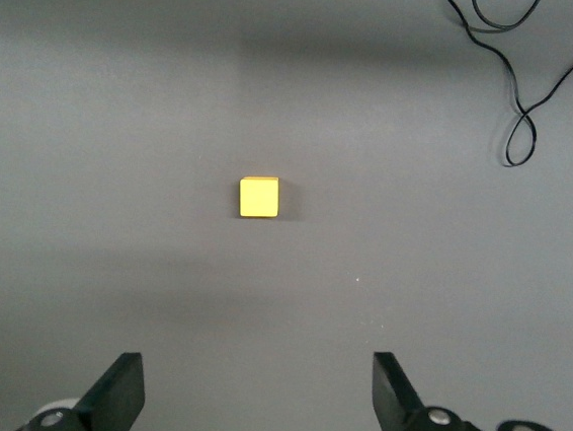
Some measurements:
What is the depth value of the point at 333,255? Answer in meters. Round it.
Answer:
~0.59 m.
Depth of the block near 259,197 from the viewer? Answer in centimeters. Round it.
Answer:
~53 cm.
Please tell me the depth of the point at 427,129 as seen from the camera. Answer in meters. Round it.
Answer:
~0.56 m.
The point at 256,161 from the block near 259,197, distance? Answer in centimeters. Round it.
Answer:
~7 cm.
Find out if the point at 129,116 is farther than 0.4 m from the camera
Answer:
Yes.
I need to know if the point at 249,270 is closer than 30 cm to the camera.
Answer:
No.
